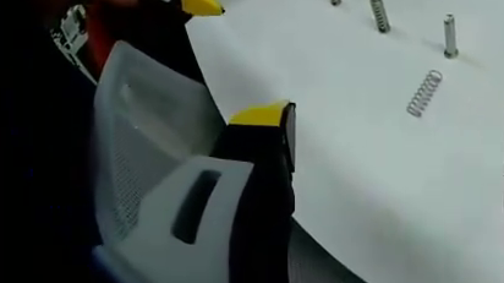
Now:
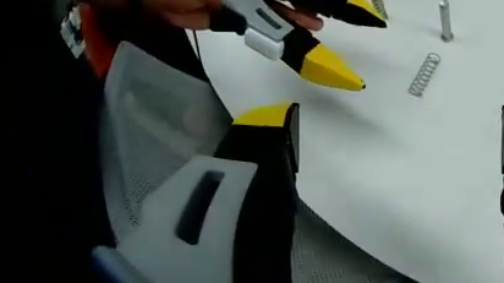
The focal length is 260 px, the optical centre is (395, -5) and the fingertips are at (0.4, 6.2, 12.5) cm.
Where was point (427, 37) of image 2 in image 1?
[429, 52]
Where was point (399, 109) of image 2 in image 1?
[398, 127]
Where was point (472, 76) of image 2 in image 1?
[476, 96]
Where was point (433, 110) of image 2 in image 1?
[433, 132]
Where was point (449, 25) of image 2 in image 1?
[454, 41]
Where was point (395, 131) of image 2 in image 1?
[394, 150]
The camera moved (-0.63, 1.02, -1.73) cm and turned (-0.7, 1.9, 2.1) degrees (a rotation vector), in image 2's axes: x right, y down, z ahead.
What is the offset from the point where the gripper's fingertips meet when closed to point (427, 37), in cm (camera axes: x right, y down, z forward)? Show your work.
Same point in image 1: (429, 52)
Lens distortion: too large to triangulate
Depth by eye ≈ 32.8 cm
Right of the camera = (x - centre x) × depth / focal length = (427 - 395) × 32.8 / 260 = 4.0 cm
Down from the camera = (y - centre y) × depth / focal length = (37 - (-5)) × 32.8 / 260 = 5.3 cm
Offset = (right, down, depth) - fingertips = (4.0, 5.3, 32.8) - (0.4, 6.2, 12.5) = (3.6, -0.9, 20.3) cm
If I closed now, would that point be between the fingertips? no
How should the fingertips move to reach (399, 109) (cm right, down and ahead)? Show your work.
Same point in image 1: (398, 127)
Lens distortion: too large to triangulate
Depth by eye ≈ 25.4 cm
Right of the camera ≈ 0.4 cm
Down from the camera ≈ 12.0 cm
Offset = (right, down, depth) - fingertips = (0.4, 12.0, 25.4) - (0.4, 6.2, 12.5) = (0.0, 5.8, 12.9) cm
If I closed now, would that point be between the fingertips? no
